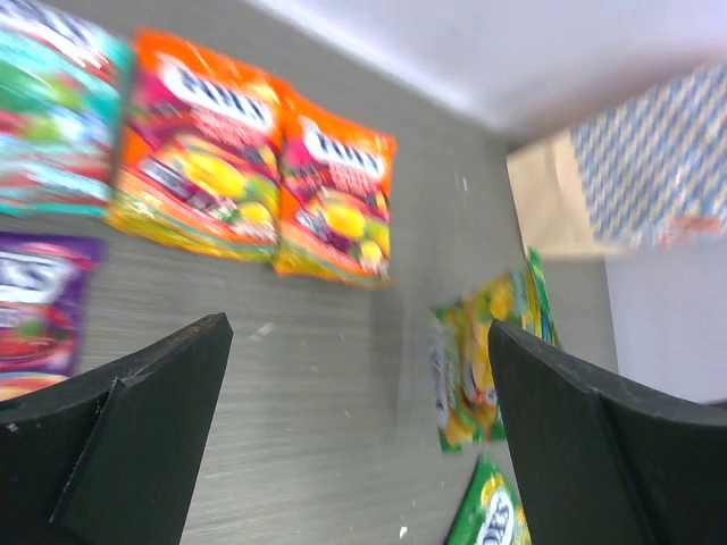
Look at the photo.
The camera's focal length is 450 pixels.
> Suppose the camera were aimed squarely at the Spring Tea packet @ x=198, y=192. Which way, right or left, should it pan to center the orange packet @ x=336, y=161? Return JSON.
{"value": "right"}
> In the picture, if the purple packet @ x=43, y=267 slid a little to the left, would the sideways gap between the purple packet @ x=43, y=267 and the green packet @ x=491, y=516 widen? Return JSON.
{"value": "yes"}
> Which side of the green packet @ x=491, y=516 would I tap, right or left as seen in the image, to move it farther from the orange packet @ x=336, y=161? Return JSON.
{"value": "left"}
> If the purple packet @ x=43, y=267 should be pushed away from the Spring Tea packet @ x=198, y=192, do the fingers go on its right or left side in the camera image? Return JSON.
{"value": "right"}
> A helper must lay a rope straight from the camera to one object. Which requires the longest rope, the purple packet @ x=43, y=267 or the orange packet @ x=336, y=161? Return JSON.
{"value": "the orange packet"}
